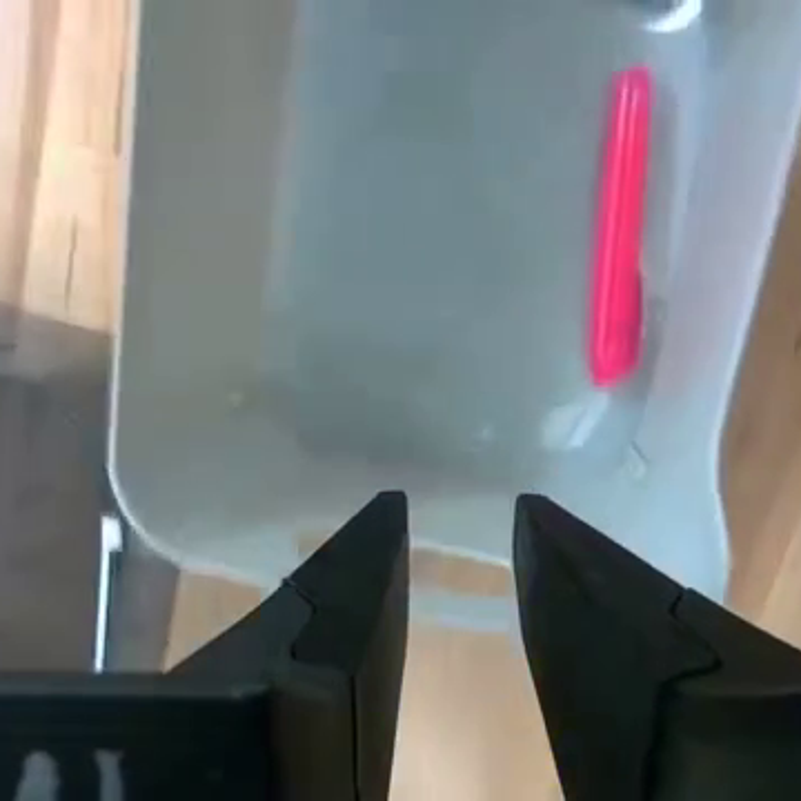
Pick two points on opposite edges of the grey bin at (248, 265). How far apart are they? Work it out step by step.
Actual span ≈ 13.9 cm
Opposite edges: (125, 279), (748, 322)
Span in pixels = √((748 - 125)² + (322 - 279)²) = 624 px
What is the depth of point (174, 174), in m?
0.164
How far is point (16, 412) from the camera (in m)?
0.245
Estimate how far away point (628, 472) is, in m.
0.213
